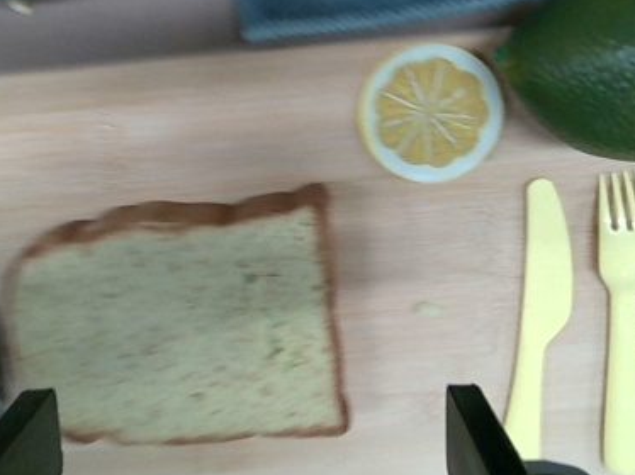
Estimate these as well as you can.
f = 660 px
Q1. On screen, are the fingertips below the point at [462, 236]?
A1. Yes

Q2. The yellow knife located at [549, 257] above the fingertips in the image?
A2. Yes

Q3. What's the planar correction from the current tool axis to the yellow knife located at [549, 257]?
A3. Right by 12.3 centimeters and up by 0.1 centimeters

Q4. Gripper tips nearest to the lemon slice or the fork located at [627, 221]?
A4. The lemon slice

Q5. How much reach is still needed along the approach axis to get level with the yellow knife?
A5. 12.5 centimeters

